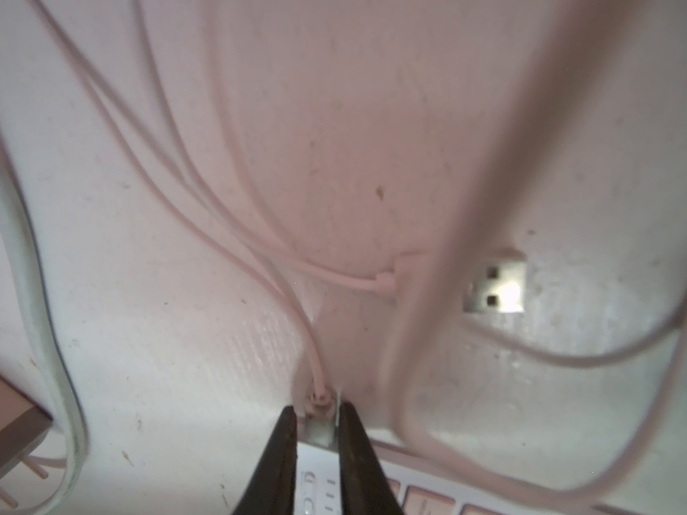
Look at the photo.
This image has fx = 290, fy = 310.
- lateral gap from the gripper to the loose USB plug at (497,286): 1.6 inches right.
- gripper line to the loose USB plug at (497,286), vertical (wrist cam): 2.1 inches up.
